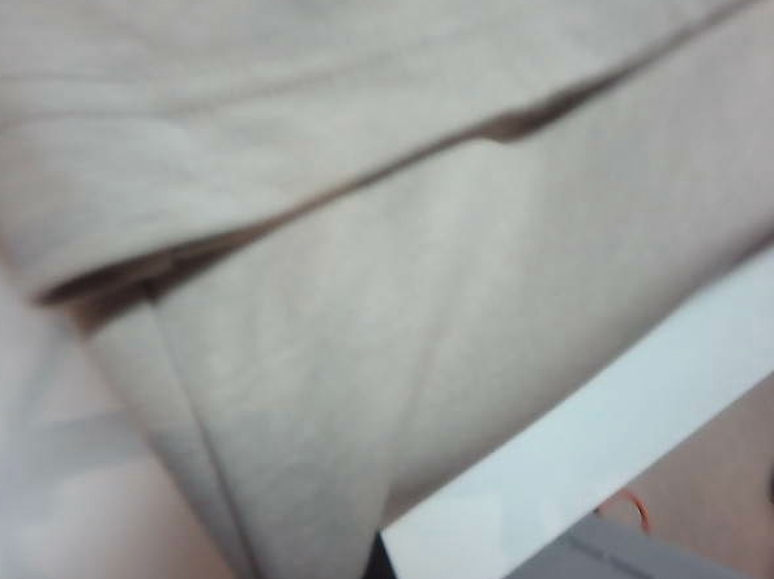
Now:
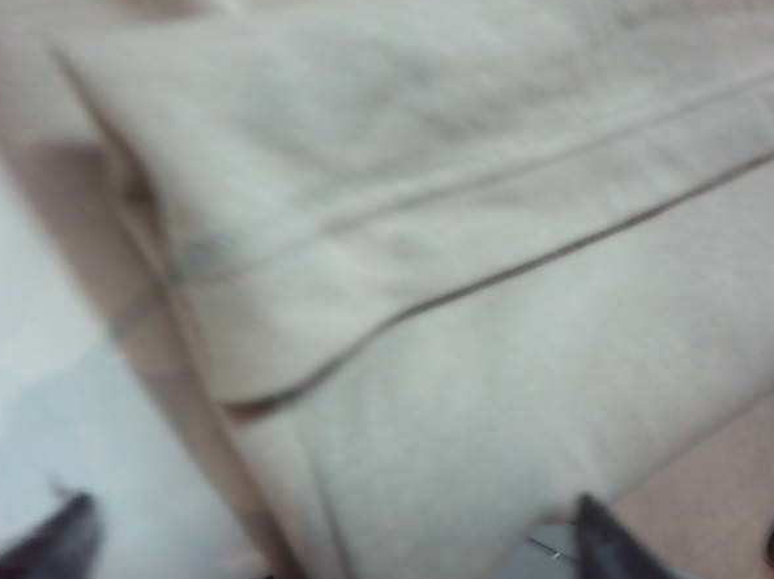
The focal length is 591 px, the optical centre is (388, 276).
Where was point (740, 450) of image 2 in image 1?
[740, 397]
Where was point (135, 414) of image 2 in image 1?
out of view
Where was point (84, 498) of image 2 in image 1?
on the gripper
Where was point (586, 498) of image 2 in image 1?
on the gripper
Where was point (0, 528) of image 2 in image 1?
out of view
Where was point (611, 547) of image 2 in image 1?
on the gripper
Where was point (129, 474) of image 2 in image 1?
out of view
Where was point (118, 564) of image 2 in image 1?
out of view
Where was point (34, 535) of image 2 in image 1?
on the gripper
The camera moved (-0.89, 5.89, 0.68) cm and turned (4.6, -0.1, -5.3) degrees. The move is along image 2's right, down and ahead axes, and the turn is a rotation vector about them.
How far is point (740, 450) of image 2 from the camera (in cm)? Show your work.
In image 1: (740, 397)
Lens distortion: small
With the camera's turn undone = (740, 397) rotated by (-4.6, 0.1, 5.3) degrees = (734, 481)
Disparity in y = 481 - 450 = 31 px
Pixels from centre = 481 - 276 = 205 px
Depth = (focal length * move down - pixels from centre * move ahead) / disparity = (591 * 5.89 - 205 * 0.68) / 31 = (3480.99 - 139.4) / 31 = 3341.59 / 31 = 107.8 cm
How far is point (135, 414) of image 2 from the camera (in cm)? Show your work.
In image 1: out of view, so can't triangulate
Estimated depth: about 11.2 cm
